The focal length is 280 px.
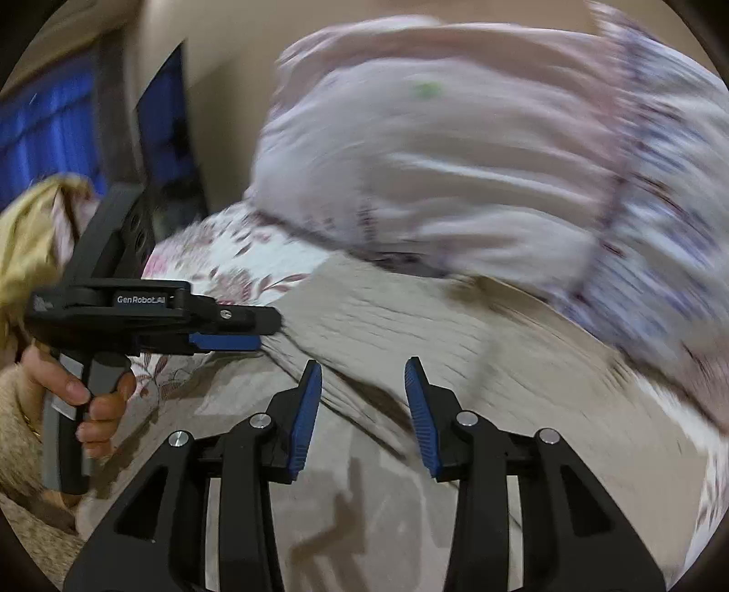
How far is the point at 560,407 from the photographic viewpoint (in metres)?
0.151

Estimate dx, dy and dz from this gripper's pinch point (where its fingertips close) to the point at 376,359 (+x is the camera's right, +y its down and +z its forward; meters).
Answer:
(0.006, 0.005, 0.048)

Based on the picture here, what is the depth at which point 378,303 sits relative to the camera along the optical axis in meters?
0.224

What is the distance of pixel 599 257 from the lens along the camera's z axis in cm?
19.3

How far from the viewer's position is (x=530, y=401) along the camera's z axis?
15.8cm

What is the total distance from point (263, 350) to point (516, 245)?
0.705 feet

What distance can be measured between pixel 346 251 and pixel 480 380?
0.190 meters

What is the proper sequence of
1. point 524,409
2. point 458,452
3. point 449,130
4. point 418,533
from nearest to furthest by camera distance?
point 458,452
point 418,533
point 524,409
point 449,130

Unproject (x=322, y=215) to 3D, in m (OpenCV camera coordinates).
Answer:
(-0.048, -0.093, 0.313)

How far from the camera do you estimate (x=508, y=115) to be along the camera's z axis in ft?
0.575

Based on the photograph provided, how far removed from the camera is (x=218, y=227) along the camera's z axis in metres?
0.363

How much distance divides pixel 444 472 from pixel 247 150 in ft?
2.711

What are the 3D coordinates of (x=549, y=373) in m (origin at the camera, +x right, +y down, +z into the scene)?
(0.142, 0.060, 0.176)

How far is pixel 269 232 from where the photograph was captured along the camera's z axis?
352 millimetres

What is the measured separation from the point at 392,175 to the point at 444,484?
0.802 ft

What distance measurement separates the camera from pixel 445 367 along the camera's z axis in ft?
0.551

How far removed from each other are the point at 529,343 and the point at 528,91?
0.704 ft

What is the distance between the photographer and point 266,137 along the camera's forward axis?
0.324 meters

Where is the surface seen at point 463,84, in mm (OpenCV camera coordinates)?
(84, -180, 178)

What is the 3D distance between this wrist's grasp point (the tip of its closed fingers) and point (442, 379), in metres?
0.057

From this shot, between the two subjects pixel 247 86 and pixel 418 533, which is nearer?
pixel 418 533

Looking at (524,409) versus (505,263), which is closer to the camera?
(524,409)

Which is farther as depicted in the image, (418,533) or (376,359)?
(376,359)

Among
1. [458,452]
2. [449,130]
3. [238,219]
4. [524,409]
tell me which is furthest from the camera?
[238,219]

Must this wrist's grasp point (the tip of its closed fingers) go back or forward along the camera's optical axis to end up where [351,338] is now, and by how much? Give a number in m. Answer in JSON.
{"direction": "forward", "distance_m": 0.067}

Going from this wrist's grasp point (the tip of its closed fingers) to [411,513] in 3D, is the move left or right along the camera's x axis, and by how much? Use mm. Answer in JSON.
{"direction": "right", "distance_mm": 22}

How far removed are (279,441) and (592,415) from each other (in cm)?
20.9
